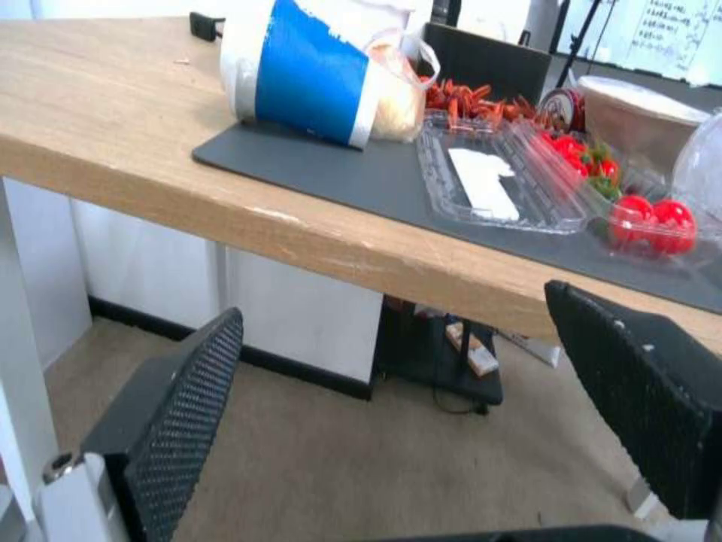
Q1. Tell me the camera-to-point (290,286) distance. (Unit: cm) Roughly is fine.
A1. Close to 102 centimetres.

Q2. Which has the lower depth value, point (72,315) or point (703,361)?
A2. Pretty sure it's point (703,361).

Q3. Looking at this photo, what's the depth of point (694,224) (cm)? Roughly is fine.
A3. It's 26 centimetres away.

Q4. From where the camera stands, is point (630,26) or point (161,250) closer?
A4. I'd say point (161,250).

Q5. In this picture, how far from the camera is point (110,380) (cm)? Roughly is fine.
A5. Approximately 101 centimetres.

